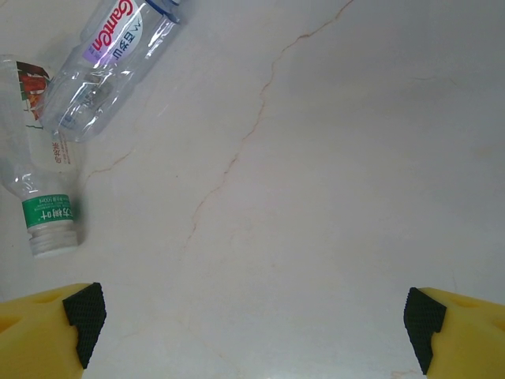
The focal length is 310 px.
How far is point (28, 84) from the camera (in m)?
0.31
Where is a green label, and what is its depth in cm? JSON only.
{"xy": [43, 209], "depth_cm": 29.9}
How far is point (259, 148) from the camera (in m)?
0.22
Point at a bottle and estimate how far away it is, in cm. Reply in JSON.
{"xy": [127, 33], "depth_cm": 23.5}
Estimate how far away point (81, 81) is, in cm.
26.6
